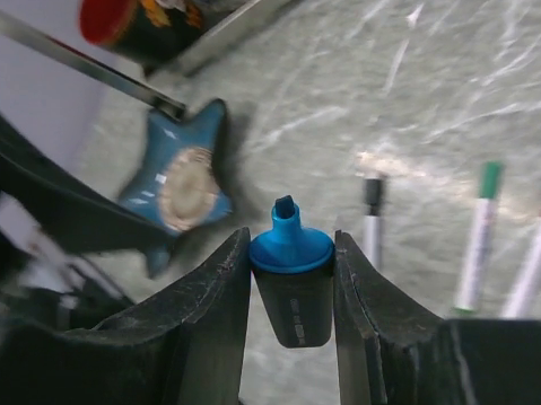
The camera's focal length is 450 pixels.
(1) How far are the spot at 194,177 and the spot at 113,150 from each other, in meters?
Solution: 0.215 meters
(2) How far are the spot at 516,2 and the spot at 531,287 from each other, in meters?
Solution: 0.235 meters
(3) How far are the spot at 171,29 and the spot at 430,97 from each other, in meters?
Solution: 0.325 meters
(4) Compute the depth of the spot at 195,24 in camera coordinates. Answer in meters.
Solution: 0.561 meters
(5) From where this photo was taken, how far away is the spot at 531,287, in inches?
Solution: 12.0 inches
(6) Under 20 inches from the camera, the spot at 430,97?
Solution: Yes
